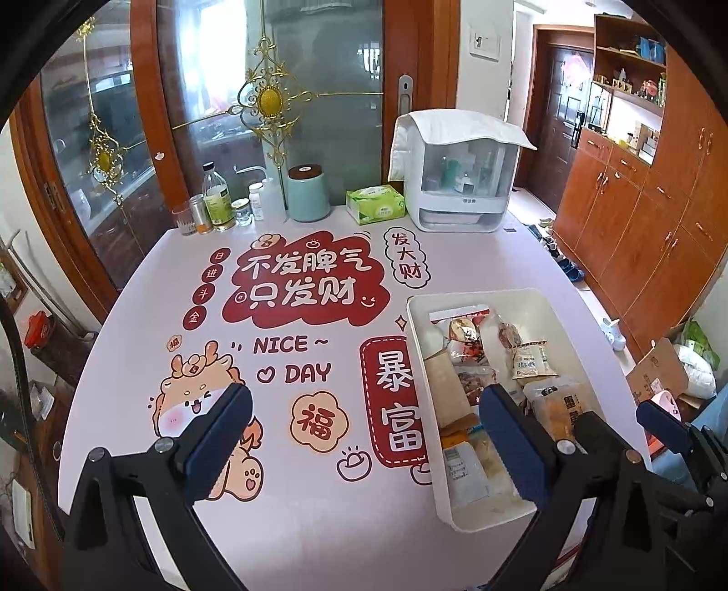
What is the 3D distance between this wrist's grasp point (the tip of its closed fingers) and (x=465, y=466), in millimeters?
194

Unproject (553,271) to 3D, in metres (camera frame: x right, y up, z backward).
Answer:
(0.450, 0.086, -0.542)

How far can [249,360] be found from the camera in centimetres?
40.3

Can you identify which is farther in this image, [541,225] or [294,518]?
[541,225]

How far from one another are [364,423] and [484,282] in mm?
359

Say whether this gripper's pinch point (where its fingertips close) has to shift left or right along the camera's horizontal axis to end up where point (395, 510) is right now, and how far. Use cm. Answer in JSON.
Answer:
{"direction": "right", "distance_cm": 3.8}

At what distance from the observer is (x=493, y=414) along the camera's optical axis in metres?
0.093

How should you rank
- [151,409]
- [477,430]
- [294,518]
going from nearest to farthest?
[294,518], [477,430], [151,409]

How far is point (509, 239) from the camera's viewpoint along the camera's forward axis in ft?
2.045

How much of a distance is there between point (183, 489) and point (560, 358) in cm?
42.0

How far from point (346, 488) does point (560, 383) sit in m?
0.290

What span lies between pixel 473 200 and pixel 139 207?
182.7cm

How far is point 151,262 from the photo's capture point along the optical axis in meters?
0.597

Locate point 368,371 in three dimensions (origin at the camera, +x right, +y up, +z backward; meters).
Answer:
(0.009, -0.090, -0.393)

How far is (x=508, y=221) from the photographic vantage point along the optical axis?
68.5 cm

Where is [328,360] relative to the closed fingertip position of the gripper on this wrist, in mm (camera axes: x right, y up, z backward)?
(-49, -42, -275)

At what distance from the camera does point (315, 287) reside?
1.676ft

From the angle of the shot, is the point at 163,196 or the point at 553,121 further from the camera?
the point at 553,121

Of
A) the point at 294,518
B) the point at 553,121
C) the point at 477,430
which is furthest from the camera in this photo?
the point at 553,121

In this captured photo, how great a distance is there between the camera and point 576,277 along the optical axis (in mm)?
1518

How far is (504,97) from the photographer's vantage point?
1.662ft

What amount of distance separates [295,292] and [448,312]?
27.1 cm

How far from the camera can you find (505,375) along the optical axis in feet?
1.207

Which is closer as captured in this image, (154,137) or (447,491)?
(447,491)

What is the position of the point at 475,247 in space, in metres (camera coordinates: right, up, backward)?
(0.259, 0.138, -0.594)

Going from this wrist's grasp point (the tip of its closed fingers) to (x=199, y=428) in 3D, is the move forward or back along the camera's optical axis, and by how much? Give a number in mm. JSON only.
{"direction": "back", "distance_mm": 57}

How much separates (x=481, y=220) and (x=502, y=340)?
0.357 meters
